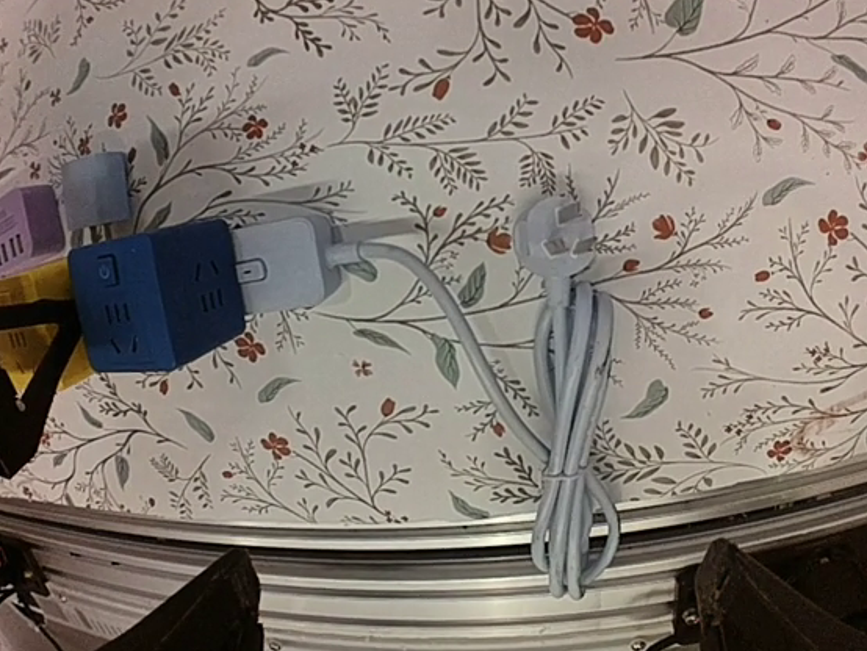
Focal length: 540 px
**If you scatter-plot the objects' pixel coordinates on matplotlib's default y-up axes without inverting them, which of the purple power strip or the yellow cube socket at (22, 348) is plotted higher?**
The yellow cube socket.

**Sweeping your gaze from the left side of the picture, which of the purple power strip or the plug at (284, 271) would you notice earlier?**
The purple power strip.

**After a quarter turn clockwise of the image, which of the purple power strip or the yellow cube socket lies closer to the left edge?**
The yellow cube socket.

**Which half, bottom or top, does the yellow cube socket occupy after the frame is given a three-quarter turn anticlockwise?**
Top.

**Project the centers of the plug and the purple power strip onto the image's horizontal axis. Which end of the resulting interval, left or right, comes from the plug?**
Right.

